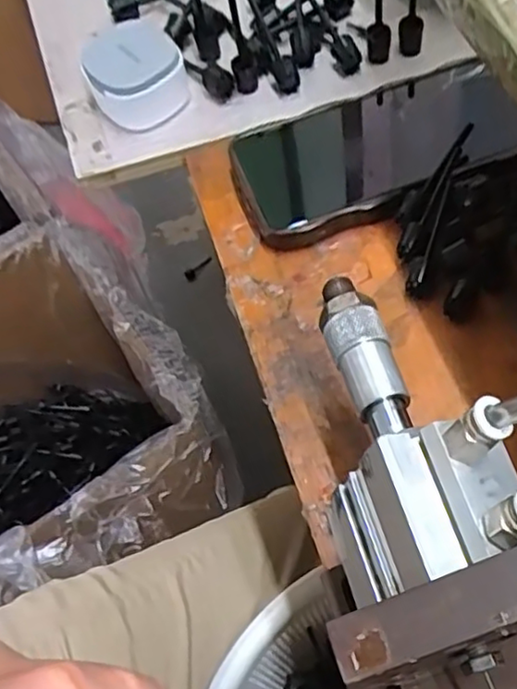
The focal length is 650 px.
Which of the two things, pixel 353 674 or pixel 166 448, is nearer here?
pixel 353 674

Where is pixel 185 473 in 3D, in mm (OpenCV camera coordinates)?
(-70, 130, 633)

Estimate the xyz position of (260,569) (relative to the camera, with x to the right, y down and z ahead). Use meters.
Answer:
(0.001, 0.171, 0.468)

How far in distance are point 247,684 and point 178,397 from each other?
29.1 centimetres

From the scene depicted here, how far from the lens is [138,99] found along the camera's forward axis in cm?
43.2

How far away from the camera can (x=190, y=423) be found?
2.054 feet

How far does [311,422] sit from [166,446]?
1.053 ft

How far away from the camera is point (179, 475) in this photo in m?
0.628

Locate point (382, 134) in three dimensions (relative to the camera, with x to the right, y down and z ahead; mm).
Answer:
(94, -142, 517)

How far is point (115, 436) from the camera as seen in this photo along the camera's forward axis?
2.974ft

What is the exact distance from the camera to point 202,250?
133.3 cm

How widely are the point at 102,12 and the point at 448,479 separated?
0.429 m

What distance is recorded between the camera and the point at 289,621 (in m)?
0.433

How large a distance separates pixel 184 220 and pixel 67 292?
1.804 feet

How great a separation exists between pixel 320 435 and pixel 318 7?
28.8cm

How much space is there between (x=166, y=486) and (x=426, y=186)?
0.376 m

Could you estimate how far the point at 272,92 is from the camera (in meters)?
0.451

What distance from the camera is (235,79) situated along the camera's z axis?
1.454ft

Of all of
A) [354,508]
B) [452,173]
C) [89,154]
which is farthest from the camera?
[89,154]

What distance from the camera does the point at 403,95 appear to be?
0.498 metres

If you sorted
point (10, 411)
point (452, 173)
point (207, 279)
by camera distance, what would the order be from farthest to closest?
1. point (207, 279)
2. point (10, 411)
3. point (452, 173)

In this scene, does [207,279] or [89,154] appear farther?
[207,279]

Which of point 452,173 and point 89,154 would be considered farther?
point 89,154
